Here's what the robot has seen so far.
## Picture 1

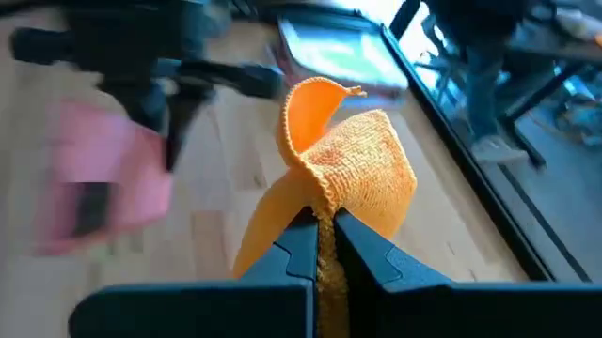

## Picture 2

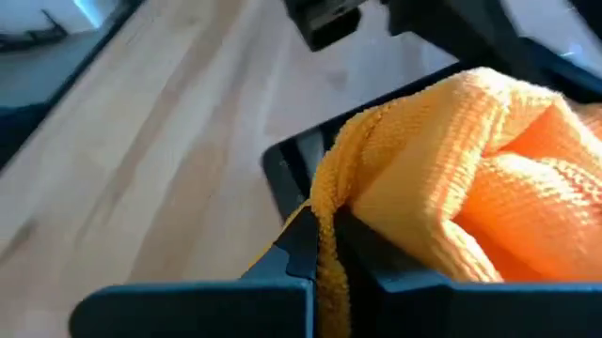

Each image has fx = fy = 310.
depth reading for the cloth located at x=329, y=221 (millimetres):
92
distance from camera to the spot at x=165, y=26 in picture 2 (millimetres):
278
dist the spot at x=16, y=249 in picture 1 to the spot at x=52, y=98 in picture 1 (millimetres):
177
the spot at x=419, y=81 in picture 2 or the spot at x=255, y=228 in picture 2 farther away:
spot at x=419, y=81 in picture 2
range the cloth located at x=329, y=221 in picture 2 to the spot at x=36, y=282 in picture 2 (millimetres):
149
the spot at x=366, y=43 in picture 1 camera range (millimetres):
606
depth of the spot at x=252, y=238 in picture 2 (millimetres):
128
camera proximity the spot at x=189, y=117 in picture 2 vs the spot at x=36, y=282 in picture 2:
spot at x=36, y=282 in picture 2
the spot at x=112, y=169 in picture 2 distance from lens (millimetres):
179
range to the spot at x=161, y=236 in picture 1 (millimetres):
291
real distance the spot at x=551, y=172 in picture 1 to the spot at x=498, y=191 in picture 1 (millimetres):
2084
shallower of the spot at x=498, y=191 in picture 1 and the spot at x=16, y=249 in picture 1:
spot at x=16, y=249 in picture 1
